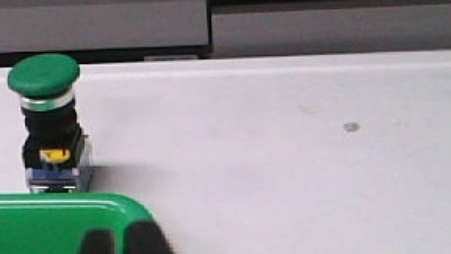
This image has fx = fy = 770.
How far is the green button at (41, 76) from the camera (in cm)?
40.2
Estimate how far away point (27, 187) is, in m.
0.444
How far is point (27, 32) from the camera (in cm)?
57.3
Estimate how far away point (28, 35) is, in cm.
57.5
